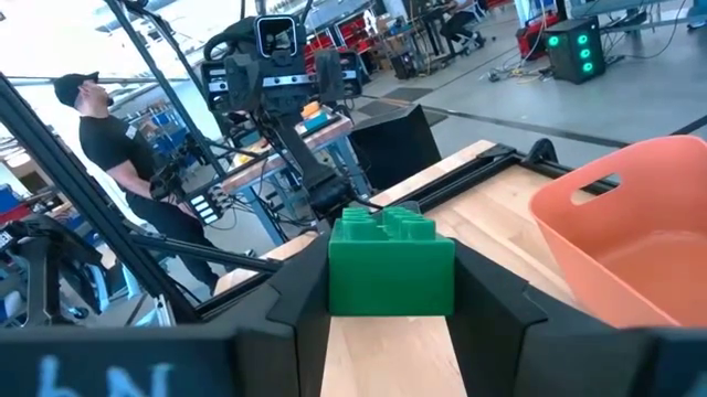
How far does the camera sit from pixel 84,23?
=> approximately 399.5cm
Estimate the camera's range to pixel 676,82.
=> approximately 240.1cm
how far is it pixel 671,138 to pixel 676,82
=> approximately 287.2cm
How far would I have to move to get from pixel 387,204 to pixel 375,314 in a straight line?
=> approximately 70.2cm
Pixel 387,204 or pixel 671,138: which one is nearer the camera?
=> pixel 671,138
